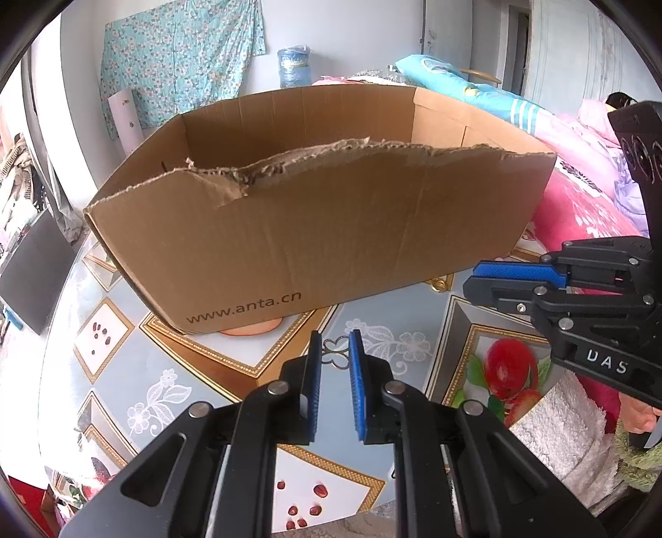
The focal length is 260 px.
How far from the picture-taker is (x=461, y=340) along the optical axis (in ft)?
0.50

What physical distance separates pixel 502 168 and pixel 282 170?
0.12 m

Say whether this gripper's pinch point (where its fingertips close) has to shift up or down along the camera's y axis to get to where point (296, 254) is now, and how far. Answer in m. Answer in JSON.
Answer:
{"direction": "up", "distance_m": 0.047}

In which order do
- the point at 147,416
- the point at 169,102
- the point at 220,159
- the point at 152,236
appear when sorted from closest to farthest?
the point at 152,236 < the point at 147,416 < the point at 220,159 < the point at 169,102

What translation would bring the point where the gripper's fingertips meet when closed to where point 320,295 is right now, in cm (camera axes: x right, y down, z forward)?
(-0.6, -2.4, 2.9)

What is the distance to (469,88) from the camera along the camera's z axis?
0.51m

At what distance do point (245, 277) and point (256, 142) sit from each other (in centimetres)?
21.1

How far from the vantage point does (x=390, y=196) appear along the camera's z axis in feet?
0.37

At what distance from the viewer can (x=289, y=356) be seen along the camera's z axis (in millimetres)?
151

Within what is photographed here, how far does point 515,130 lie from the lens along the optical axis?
0.497 feet

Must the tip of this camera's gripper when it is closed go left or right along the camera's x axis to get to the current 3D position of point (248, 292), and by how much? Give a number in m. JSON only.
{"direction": "left", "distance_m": 0.046}

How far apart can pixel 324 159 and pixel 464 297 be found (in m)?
0.15

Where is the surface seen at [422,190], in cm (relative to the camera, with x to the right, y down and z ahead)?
(4.5, -4.3, 11.5)

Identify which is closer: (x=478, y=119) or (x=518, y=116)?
(x=478, y=119)

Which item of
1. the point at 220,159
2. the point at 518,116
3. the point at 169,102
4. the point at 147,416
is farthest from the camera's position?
the point at 169,102

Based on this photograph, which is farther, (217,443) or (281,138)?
(281,138)

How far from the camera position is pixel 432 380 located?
5.41 inches

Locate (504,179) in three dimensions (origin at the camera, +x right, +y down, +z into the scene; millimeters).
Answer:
(104, -60, 119)

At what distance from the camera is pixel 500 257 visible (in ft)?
0.64

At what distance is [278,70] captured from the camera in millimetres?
1508

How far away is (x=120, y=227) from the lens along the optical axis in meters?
0.08

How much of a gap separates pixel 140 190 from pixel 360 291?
0.14 m

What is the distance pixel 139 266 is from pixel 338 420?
0.432ft

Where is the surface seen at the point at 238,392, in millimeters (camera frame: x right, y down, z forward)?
(-56, 68, 134)

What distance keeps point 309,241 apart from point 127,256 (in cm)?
9.2

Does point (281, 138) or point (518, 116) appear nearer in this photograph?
point (281, 138)

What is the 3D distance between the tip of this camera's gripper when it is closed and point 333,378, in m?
0.03
